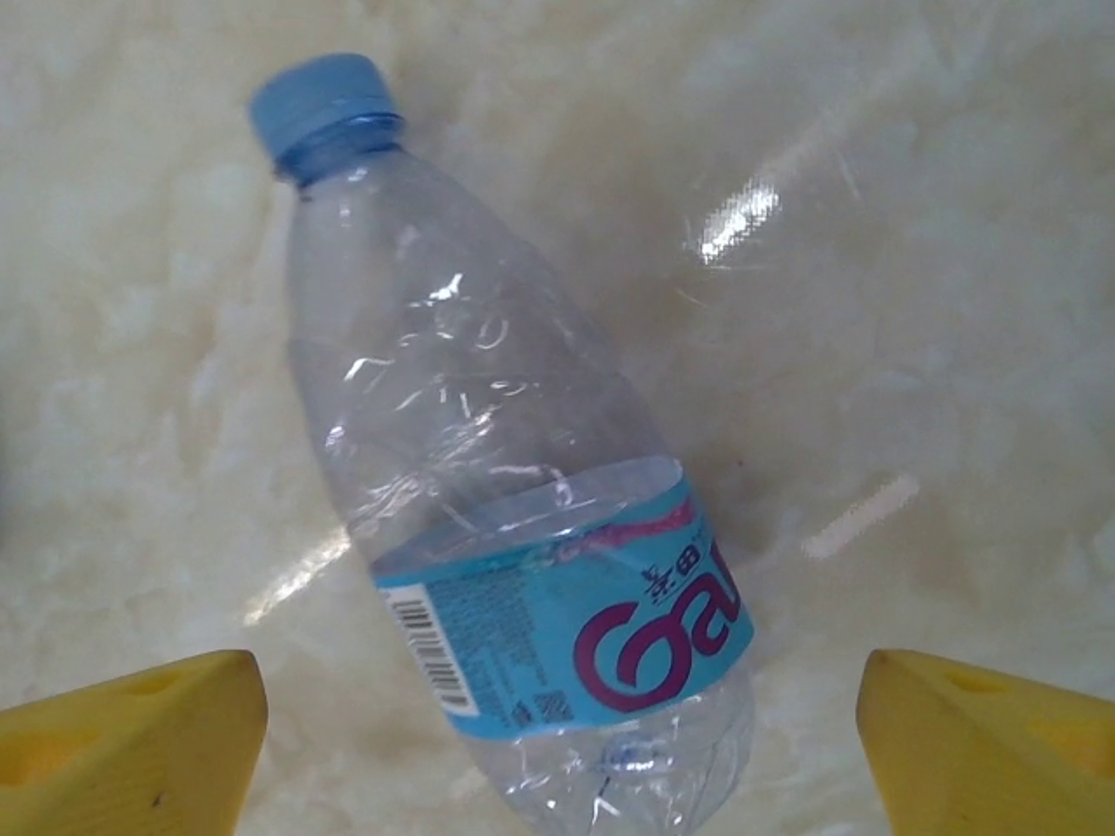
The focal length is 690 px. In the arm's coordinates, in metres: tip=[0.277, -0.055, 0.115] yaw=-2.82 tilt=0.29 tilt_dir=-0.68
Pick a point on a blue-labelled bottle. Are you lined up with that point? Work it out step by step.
Blue-labelled bottle: pixel (520, 509)
Where the gripper would land: (600, 534)
Error right in the picture ~ -0.018 m
Error up in the picture ~ 0.004 m
Picture right, in the arm's axes = (cos(yaw), sin(yaw)) = (cos(-2.82), sin(-2.82)) = (-0.949, -0.316)
Picture up, in the arm's axes = (-sin(yaw), cos(yaw)) = (0.316, -0.949)
Move = error right * picture right + error up * picture up = -0.018 * (-0.949, -0.316) + 0.004 * (0.316, -0.949) = (0.018, 0.002) m
Goal = tip + move = (0.277, -0.055) + (0.018, 0.002) = (0.295, -0.053) m
Length of the move = sqrt(0.018**2 + 0.002**2) = 0.018 m
Lined up (within 0.02 m)? 0.018 < 0.02, so yes
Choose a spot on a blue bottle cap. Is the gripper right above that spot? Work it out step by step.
Blue bottle cap: pixel (331, 91)
Where the gripper would land: (600, 534)
Error right in the picture ~ -0.057 m
Error up in the picture ~ 0.093 m
Picture right, in the arm's axes = (cos(yaw), sin(yaw)) = (cos(-2.82), sin(-2.82)) = (-0.949, -0.316)
Picture up, in the arm's axes = (-sin(yaw), cos(yaw)) = (0.316, -0.949)
Move = error right * picture right + error up * picture up = -0.057 * (-0.949, -0.316) + 0.093 * (0.316, -0.949) = (0.083, -0.070) m
Goal = tip + move = (0.277, -0.055) + (0.083, -0.070) = (0.360, -0.125) m
Length of the move = sqrt(0.083**2 + (-0.070)**2) = 0.109 m
Lined up (within 0.02 m)? 0.109 >= 0.02, so no
